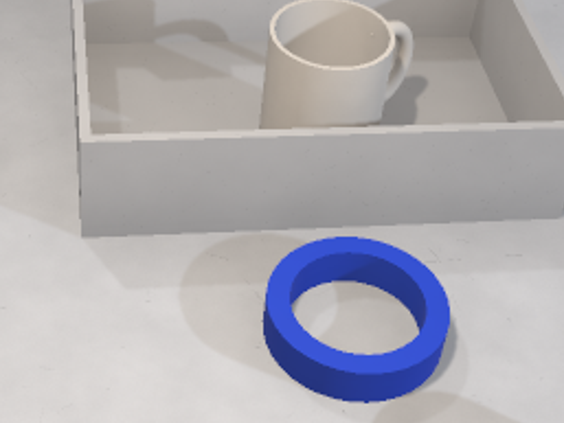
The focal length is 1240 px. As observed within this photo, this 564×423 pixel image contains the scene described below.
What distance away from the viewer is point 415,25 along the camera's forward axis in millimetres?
911

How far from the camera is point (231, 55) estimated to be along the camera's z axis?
2.893 feet

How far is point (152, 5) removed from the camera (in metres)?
0.863

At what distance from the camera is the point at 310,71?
723 millimetres

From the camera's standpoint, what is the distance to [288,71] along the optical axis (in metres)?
0.733

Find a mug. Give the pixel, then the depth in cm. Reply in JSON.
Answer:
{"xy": [336, 44], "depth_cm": 79.5}

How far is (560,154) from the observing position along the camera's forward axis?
75.3cm

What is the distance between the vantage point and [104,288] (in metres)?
0.712

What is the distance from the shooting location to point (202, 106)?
83.7cm
